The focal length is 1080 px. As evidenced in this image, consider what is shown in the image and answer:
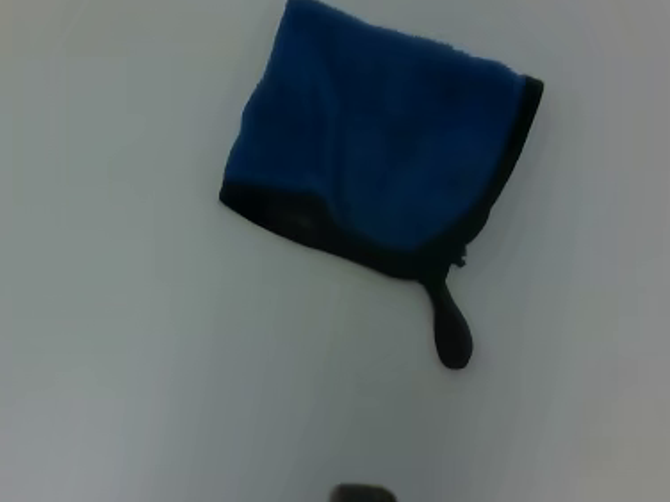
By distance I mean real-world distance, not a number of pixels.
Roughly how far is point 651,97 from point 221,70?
0.650 ft

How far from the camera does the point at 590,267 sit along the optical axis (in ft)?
1.604

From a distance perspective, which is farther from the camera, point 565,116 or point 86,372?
point 565,116

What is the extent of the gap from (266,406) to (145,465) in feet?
0.180

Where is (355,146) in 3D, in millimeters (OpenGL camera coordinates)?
(9, 45, -473)

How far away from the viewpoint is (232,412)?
44.1 centimetres

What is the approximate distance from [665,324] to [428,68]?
152mm

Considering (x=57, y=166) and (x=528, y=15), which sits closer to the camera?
(x=57, y=166)

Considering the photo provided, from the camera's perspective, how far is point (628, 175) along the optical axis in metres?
0.505

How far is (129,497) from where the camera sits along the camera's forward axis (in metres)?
0.424

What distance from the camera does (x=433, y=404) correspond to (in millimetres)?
458

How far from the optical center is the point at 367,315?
463 mm

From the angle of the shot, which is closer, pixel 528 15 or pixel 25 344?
pixel 25 344

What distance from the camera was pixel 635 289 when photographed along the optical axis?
19.30 inches

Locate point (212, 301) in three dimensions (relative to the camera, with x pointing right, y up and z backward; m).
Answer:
(-0.051, -0.021, -0.452)

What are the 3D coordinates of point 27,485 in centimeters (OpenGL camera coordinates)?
(-12.1, -9.2, -41.7)

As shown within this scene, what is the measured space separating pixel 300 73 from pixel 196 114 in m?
0.049

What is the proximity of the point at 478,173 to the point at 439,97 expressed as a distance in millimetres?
39

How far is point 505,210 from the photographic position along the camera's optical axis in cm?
48.9

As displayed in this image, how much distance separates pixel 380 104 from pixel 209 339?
0.129 metres

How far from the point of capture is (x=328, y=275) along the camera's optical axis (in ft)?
1.526
